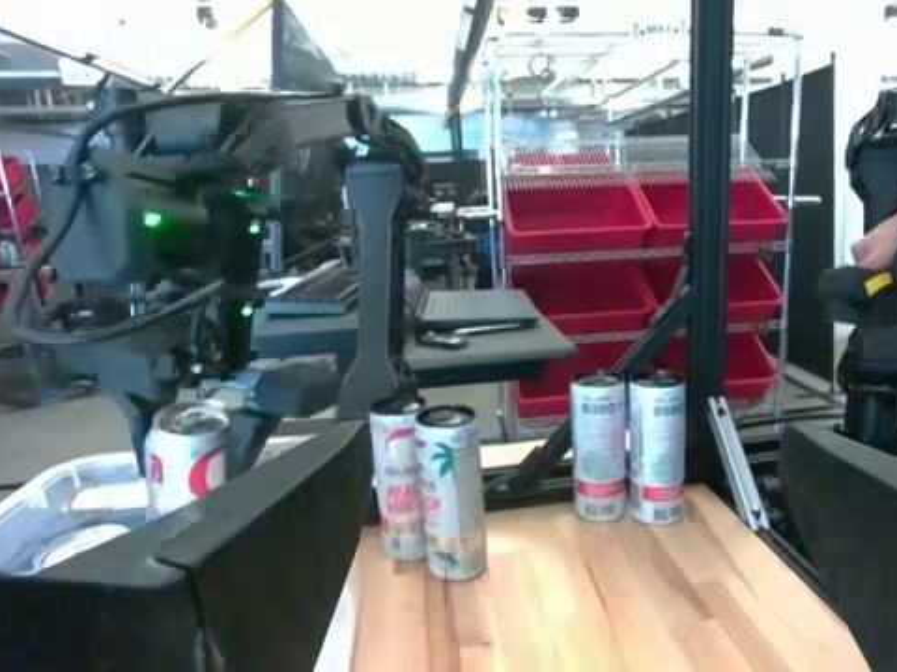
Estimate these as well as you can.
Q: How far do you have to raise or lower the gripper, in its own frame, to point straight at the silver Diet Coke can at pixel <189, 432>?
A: down 12.9 cm
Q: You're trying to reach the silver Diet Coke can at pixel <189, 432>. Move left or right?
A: left
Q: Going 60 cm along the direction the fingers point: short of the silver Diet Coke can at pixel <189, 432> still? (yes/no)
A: no
